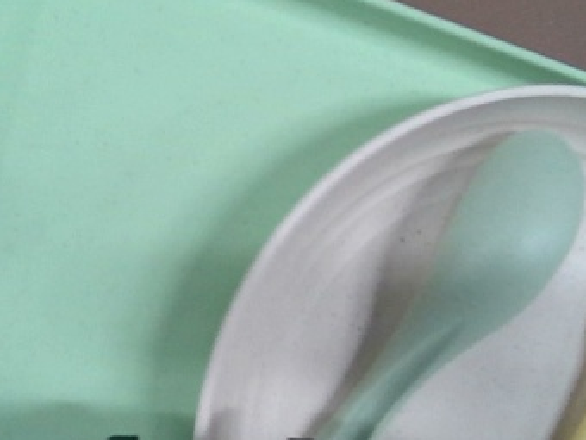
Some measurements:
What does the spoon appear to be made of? It seems to be made of plastic.
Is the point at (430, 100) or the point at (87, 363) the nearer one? the point at (87, 363)
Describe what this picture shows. A pale green spoon rests in a round whitish dish that sits on a light green tray, with a brown surface visible in the top right corner.
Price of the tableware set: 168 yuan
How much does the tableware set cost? 168 yuan
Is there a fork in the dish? No, there is no fork in the dish.
